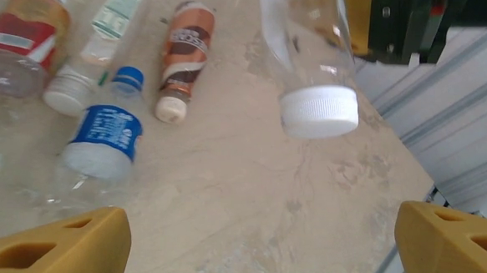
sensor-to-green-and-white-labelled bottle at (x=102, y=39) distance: 33 centimetres
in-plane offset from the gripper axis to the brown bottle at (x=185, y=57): 9 centimetres to the left / 5 centimetres down
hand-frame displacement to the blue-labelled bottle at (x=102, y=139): 13 centimetres to the left / 7 centimetres down / 15 centimetres forward
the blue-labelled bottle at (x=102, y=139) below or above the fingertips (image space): above
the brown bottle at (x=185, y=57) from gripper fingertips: 31 centimetres
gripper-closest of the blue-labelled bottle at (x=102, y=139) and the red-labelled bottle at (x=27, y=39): the blue-labelled bottle
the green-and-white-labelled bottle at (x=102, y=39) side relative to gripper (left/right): left
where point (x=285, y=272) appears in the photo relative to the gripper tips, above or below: below
